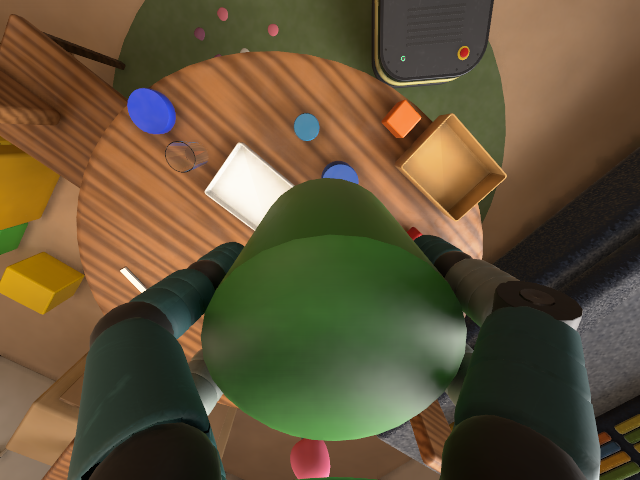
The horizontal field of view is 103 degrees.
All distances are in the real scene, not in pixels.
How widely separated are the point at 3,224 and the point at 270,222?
2089 millimetres

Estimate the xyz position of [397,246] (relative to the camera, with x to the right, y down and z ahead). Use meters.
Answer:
(0.021, 0.002, 0.069)

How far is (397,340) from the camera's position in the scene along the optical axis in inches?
2.94

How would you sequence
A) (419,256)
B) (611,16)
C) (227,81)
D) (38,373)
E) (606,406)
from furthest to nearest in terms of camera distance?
(38,373) > (606,406) > (611,16) > (227,81) > (419,256)

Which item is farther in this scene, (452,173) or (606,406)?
(606,406)

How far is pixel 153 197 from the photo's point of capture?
28.25 inches

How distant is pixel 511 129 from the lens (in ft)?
4.513

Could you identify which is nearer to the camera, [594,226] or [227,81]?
[227,81]

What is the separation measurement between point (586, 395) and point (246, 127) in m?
0.720

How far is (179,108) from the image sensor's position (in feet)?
2.075

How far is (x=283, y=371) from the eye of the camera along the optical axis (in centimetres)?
8.0

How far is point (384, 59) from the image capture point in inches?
40.90

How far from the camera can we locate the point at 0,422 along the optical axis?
1767 mm

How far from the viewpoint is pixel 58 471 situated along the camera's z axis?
95.5 cm

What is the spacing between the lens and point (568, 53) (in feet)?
4.088

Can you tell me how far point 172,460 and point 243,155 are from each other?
0.707 meters

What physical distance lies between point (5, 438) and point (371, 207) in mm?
3035

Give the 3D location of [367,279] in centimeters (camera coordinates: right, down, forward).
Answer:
(1.2, 1.0, 6.7)

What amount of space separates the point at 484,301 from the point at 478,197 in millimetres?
705

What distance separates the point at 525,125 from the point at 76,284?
2.897m

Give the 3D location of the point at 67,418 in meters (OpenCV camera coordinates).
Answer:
(-1.344, 0.950, 1.353)

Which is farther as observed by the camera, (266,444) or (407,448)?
(266,444)

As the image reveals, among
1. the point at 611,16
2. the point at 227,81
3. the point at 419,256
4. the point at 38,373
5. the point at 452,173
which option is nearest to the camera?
the point at 419,256
